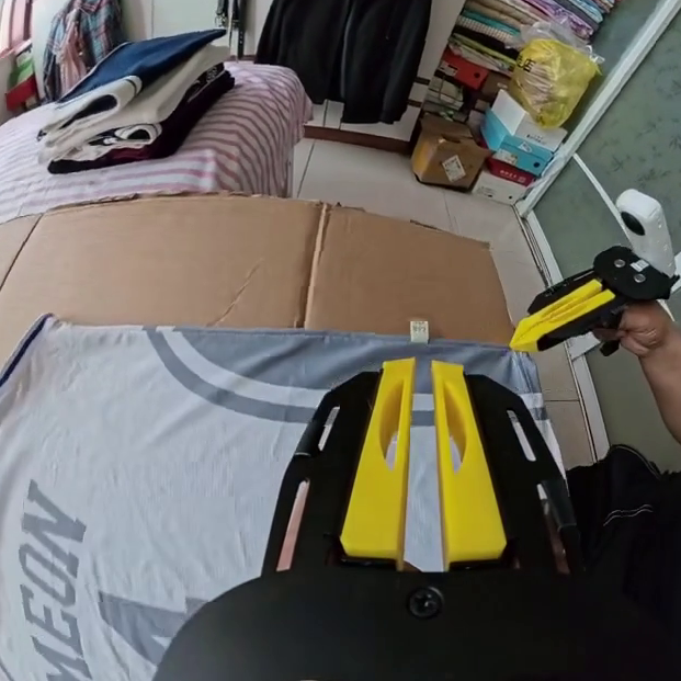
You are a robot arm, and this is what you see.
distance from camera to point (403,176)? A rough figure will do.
181 centimetres
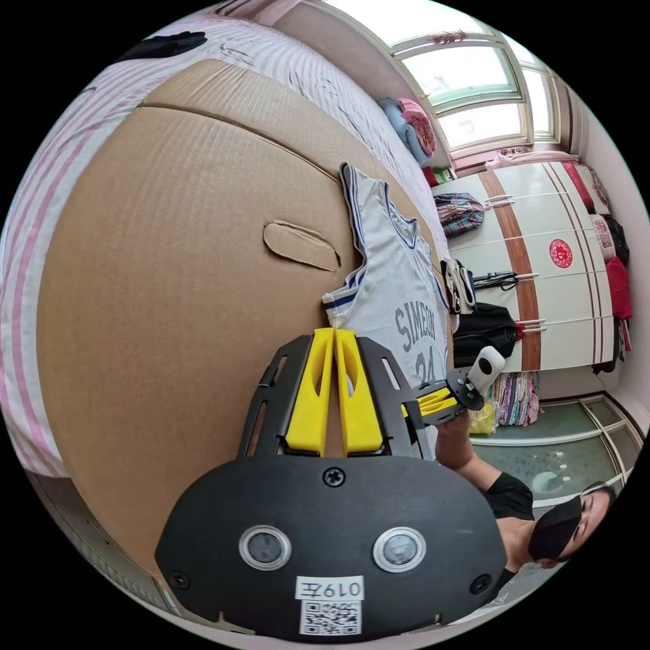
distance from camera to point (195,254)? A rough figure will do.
14 centimetres
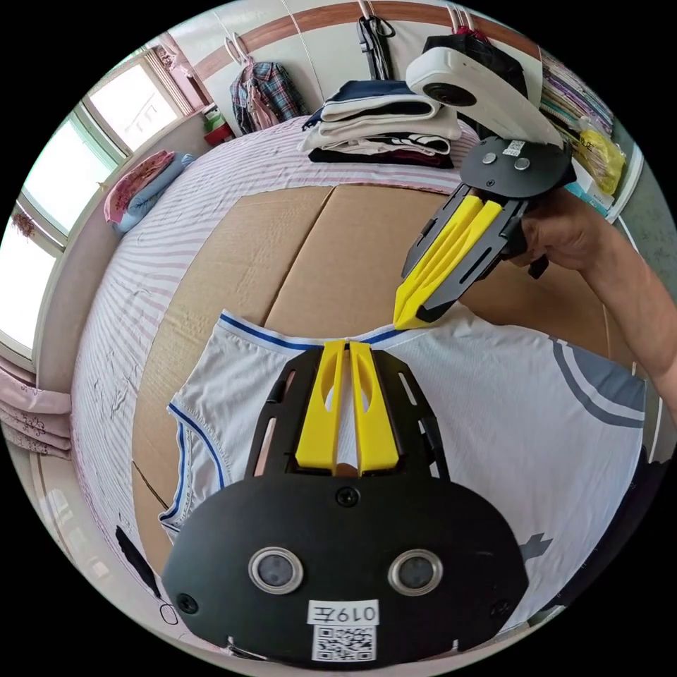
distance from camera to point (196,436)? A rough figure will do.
25 centimetres
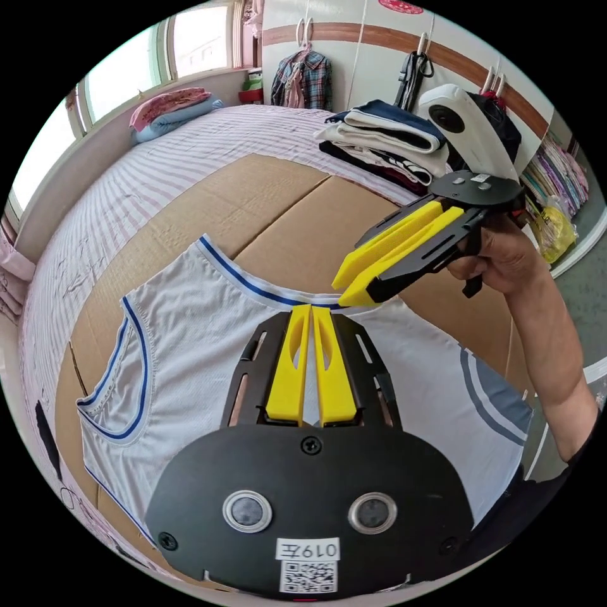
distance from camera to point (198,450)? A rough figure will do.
4 centimetres
